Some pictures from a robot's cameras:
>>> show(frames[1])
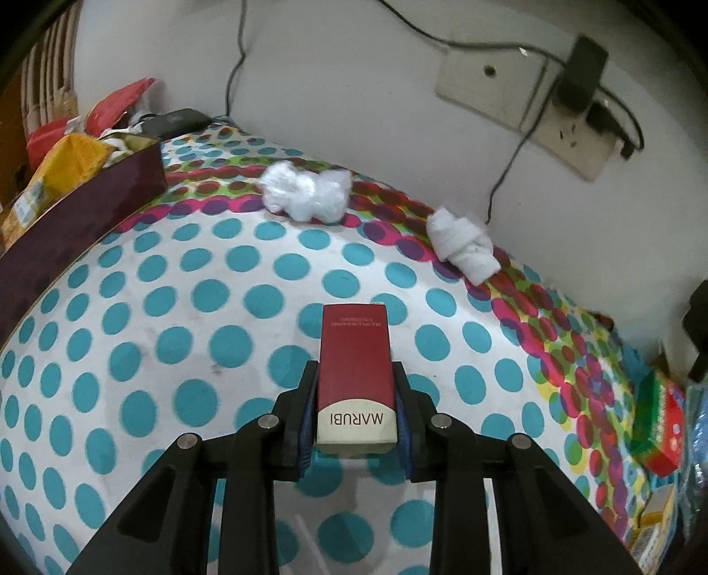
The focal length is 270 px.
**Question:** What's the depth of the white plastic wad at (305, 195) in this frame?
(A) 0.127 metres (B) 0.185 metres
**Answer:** (B)

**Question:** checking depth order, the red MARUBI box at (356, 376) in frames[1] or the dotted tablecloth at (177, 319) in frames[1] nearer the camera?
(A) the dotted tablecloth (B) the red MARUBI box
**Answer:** (B)

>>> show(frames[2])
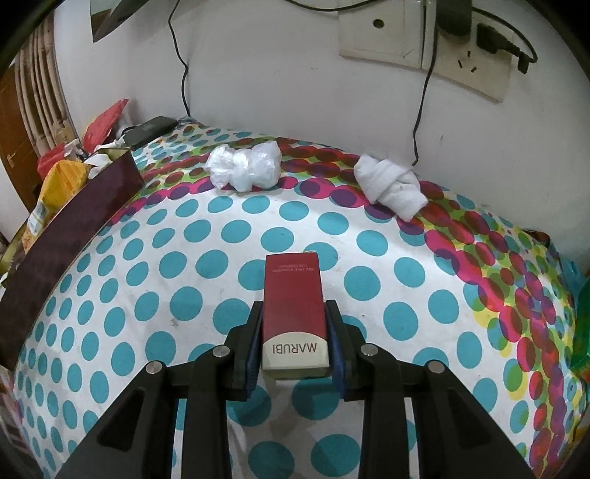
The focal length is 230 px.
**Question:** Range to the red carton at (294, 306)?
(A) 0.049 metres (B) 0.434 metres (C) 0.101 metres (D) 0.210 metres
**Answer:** (C)

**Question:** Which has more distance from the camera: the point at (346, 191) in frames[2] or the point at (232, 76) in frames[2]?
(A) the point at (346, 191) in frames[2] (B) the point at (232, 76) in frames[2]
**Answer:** (B)

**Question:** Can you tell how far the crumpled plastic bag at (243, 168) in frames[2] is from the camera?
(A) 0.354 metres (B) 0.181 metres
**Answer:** (B)

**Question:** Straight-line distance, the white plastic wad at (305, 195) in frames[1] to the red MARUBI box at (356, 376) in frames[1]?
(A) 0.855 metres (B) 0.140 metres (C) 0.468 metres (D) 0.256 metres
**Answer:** (B)

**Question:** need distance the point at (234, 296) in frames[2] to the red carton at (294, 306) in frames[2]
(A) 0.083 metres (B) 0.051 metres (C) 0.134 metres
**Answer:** (B)

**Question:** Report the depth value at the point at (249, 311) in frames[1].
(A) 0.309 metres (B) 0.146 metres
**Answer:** (B)

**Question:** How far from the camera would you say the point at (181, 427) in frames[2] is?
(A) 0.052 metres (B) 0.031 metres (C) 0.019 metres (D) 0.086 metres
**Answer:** (D)

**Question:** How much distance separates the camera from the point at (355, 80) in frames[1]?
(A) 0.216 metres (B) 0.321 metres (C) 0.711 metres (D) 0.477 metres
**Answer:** (A)

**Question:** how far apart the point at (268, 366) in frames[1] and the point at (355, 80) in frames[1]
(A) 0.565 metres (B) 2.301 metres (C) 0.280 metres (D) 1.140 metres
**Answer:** (C)

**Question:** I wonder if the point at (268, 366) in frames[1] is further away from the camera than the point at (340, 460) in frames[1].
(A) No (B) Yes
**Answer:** (B)

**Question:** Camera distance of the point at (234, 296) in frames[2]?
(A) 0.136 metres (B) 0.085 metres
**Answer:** (A)

